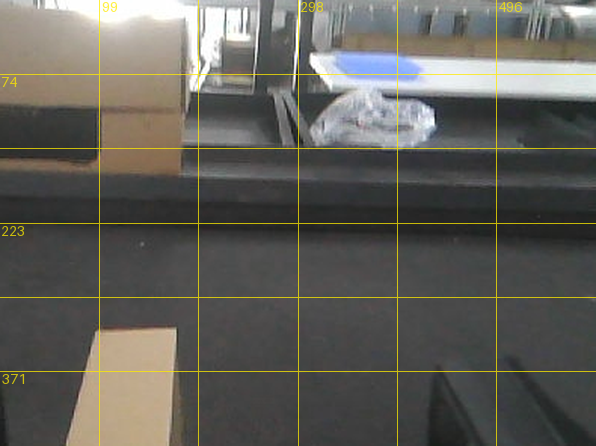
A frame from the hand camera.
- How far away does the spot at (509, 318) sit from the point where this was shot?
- 87.3 cm
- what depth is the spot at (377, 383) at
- 73.3 cm
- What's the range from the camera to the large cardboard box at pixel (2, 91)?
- 95.4 cm
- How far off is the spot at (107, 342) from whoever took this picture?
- 47.2 cm
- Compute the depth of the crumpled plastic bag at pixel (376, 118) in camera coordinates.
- 179.1 cm
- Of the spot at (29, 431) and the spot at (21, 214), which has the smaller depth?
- The spot at (29, 431)
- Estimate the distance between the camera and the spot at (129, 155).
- 101.3 cm
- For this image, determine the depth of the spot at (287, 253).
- 98.2 cm
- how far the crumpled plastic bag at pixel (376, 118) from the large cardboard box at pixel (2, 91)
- 101.8 cm
